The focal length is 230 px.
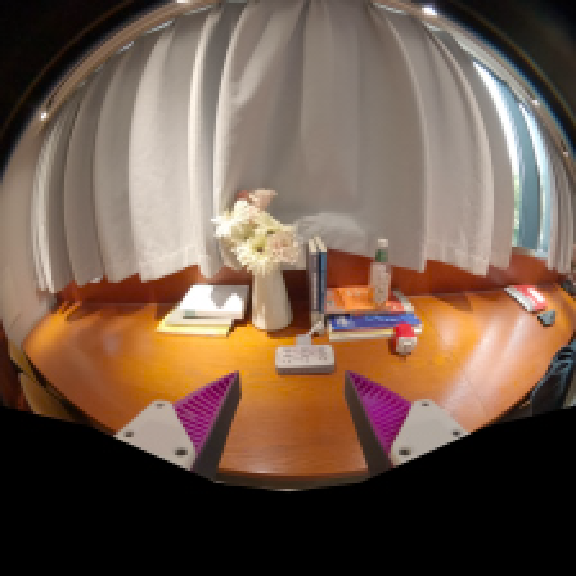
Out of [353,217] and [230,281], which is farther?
[230,281]

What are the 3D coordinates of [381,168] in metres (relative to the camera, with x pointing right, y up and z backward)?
(0.286, 0.364, -0.576)

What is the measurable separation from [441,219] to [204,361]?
34.77 inches

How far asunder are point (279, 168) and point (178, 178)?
32.9 centimetres

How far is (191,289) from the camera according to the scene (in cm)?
76.9

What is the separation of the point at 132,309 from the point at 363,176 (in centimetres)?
106.8

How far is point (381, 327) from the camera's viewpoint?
60.5 centimetres

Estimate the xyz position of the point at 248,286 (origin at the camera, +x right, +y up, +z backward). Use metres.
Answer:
(-0.141, 0.002, -0.779)

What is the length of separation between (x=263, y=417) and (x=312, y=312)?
325 millimetres

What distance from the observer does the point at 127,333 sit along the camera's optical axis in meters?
0.672

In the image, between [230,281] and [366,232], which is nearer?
[366,232]

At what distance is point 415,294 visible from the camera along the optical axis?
0.785m

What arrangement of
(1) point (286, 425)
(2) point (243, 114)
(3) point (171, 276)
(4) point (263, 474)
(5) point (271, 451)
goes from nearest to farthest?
(4) point (263, 474) < (5) point (271, 451) < (1) point (286, 425) < (2) point (243, 114) < (3) point (171, 276)

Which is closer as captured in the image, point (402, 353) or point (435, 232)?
point (402, 353)

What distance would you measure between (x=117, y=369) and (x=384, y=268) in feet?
2.837

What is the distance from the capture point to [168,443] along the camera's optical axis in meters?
0.063

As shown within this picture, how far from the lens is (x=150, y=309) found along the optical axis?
822mm

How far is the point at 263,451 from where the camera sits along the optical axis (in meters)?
0.330

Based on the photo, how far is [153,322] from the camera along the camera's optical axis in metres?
0.737

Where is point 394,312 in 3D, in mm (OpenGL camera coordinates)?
(331, -78, -645)

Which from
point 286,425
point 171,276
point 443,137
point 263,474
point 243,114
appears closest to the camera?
point 263,474

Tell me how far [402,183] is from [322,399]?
60.7 cm

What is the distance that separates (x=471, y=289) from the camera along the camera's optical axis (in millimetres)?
760
